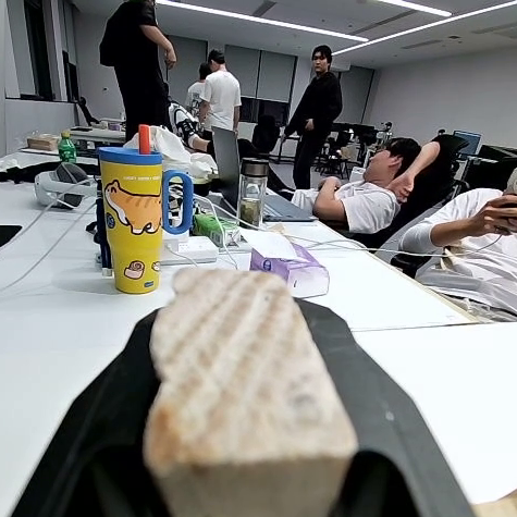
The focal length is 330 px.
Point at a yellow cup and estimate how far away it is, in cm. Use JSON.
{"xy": [134, 182], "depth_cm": 44.3}
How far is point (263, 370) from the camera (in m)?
0.065
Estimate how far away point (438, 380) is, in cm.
39.8
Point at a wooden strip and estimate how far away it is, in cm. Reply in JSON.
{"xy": [249, 434], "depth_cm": 5.4}
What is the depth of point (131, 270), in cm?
50.5
